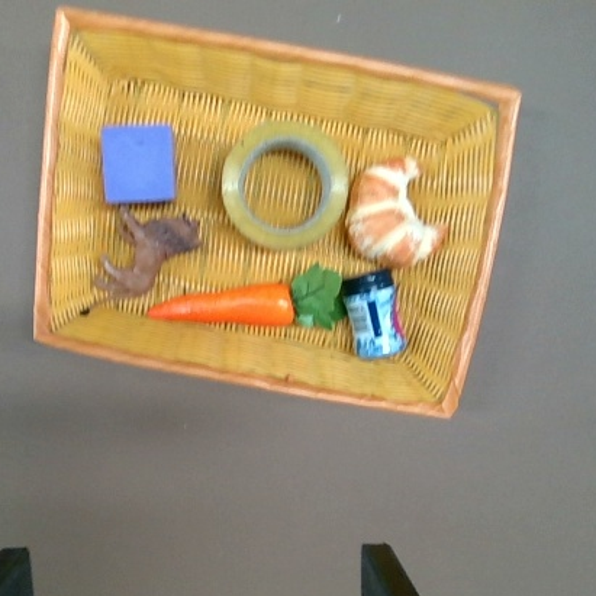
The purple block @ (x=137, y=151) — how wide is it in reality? About 59 millimeters, judging by the image.
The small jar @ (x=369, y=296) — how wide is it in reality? About 42 millimeters, judging by the image.
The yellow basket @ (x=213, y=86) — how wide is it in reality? About 395 millimeters, judging by the image.
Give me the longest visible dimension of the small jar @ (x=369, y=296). Best guess, 76 millimeters.
